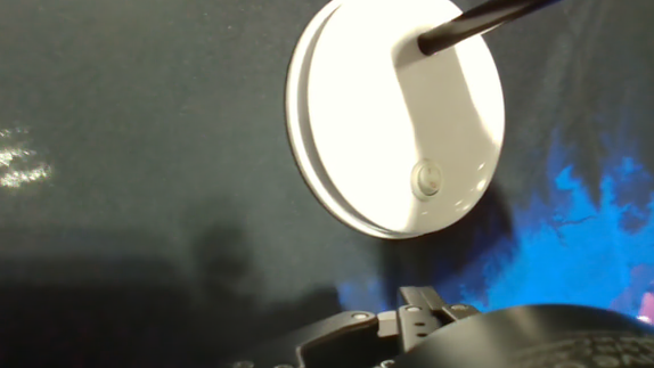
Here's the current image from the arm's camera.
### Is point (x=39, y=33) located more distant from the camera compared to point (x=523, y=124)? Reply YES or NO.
NO

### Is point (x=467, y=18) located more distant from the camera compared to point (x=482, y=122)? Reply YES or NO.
NO

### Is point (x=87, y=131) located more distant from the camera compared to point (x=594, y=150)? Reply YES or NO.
NO

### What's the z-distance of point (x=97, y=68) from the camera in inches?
The depth is 8.6 inches.

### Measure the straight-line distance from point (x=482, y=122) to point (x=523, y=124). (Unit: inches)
Somewhere around 3.1 inches.

